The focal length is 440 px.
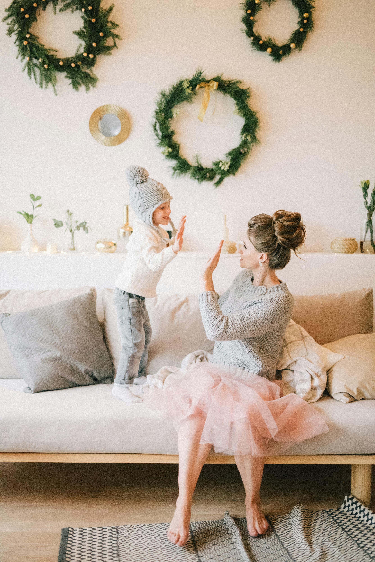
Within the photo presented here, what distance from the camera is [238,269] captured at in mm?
2605

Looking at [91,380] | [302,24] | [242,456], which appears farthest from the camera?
[302,24]

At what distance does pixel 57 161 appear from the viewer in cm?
287

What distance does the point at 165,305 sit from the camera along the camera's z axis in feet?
7.47

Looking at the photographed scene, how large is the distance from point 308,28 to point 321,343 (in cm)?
196

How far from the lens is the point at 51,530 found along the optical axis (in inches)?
65.4

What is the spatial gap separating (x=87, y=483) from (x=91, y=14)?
264 centimetres

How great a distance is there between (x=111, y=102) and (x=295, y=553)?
2599 mm

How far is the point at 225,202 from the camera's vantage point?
2896mm

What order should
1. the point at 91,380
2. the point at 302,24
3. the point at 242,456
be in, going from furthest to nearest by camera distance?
1. the point at 302,24
2. the point at 91,380
3. the point at 242,456

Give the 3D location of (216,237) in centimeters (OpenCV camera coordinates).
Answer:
(19, -29, 292)

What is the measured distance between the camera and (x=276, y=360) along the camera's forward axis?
1.90 metres

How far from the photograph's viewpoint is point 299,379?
1902 millimetres

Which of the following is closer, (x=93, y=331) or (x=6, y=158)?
(x=93, y=331)

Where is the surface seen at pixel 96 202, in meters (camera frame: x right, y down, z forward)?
(-0.60, -0.51, 2.90)

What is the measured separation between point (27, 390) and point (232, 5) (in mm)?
2542

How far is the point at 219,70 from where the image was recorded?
9.20 ft

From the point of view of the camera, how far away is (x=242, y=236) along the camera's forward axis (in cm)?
293

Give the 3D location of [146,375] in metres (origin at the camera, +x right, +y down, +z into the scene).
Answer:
(-0.20, 0.46, 2.18)

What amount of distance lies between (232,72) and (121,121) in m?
0.78

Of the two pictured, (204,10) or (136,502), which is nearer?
(136,502)

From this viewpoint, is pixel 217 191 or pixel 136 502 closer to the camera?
pixel 136 502

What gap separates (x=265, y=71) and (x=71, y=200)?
58.9 inches
